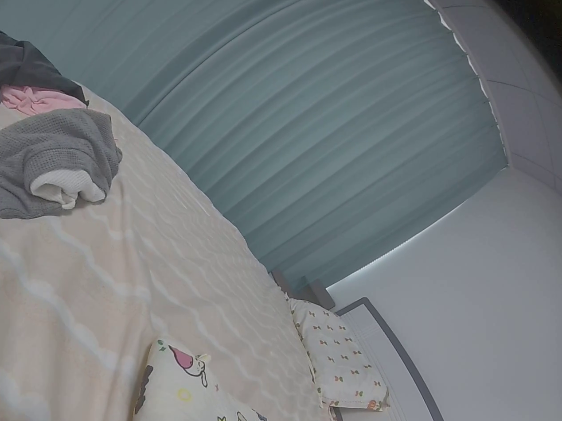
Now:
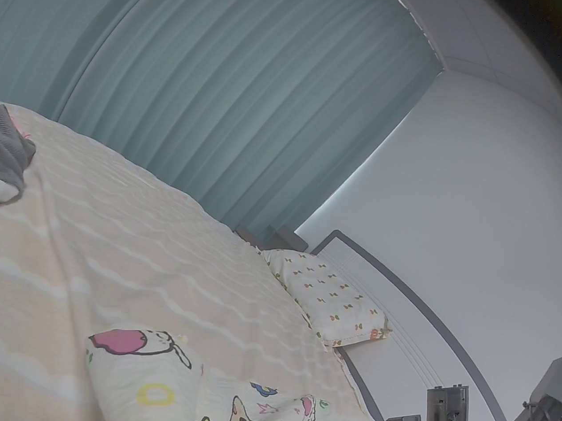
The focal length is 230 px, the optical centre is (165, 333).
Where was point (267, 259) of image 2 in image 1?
[292, 308]
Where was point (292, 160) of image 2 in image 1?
[341, 221]
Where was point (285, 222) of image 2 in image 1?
[320, 277]
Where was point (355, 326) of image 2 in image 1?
[356, 392]
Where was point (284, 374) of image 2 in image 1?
[275, 410]
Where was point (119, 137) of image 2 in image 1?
[189, 156]
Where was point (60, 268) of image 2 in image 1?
[127, 273]
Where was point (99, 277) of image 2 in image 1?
[152, 287]
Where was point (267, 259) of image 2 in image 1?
[293, 307]
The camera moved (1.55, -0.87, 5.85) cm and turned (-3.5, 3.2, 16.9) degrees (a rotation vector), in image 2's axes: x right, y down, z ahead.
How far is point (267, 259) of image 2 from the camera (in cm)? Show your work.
Match in image 1: (293, 307)
Lens distortion: too large to triangulate
Depth ≈ 111.9 cm
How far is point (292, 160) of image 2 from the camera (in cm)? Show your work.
Match in image 1: (341, 221)
Lens distortion: too large to triangulate
Depth ≈ 112.2 cm
